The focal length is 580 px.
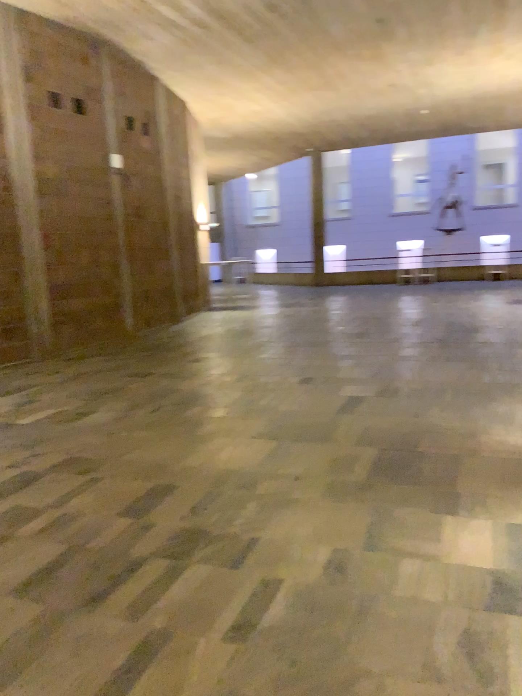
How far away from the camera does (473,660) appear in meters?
1.93

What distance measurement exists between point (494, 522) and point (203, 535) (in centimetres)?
143

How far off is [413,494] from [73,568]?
179cm

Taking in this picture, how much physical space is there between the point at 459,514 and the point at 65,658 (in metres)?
1.94

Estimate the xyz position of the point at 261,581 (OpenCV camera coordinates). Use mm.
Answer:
(5, 1020, 2445)

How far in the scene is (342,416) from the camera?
4680 mm

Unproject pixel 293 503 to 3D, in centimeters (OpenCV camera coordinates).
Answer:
(19, 89, 318)

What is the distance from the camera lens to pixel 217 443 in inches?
165

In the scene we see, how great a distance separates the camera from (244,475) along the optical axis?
3582 mm

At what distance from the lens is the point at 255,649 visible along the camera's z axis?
2.04 m

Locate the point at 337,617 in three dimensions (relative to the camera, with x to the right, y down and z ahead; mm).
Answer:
(293, 1049, 2193)

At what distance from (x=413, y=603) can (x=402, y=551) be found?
0.39 meters

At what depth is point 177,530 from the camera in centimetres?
294

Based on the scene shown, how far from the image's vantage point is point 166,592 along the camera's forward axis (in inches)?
94.7

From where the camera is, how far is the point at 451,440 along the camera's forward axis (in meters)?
4.00

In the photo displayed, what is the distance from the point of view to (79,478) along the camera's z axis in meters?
3.68

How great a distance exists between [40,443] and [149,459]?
1.01 m
